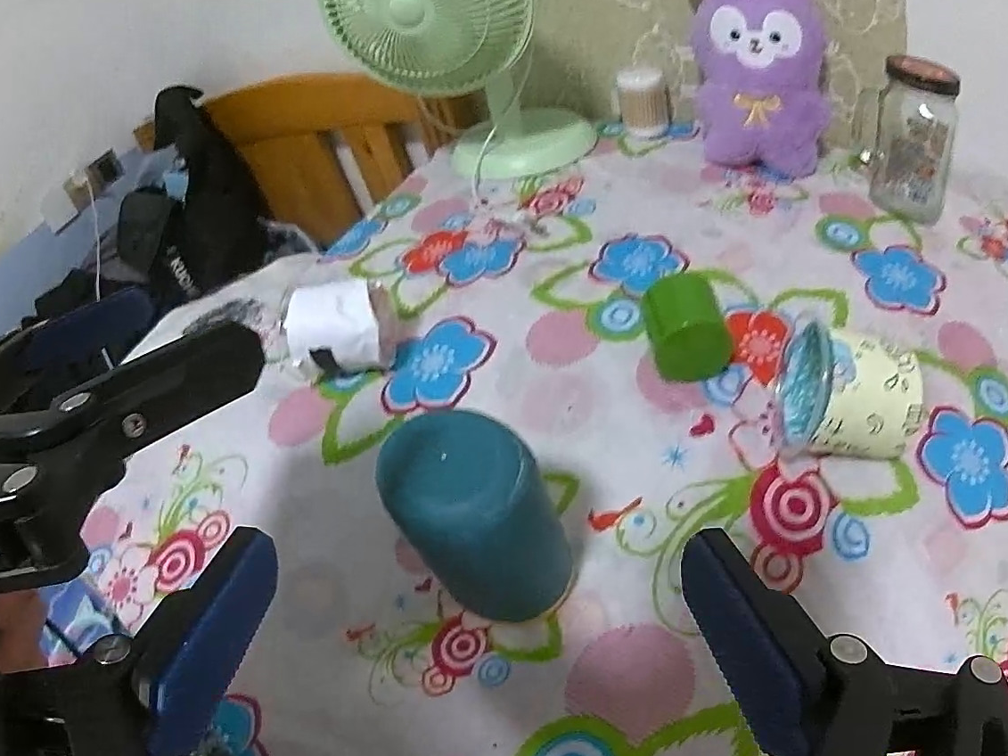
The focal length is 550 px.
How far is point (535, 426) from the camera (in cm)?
33.2
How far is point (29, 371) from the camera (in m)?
0.145
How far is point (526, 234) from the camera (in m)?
0.478
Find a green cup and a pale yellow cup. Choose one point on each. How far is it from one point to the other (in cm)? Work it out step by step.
Green cup: pixel (688, 328), depth ≈ 29.2 cm
Pale yellow cup: pixel (848, 404), depth ≈ 21.7 cm
Gap across the image ≈ 7.0 cm
Depth gap = 29.2 - 21.7 = 7.5 cm
Straight-line distance = √(gap across the image² + depth gap²) = √(7.0² + 7.5²) = 10.3 cm
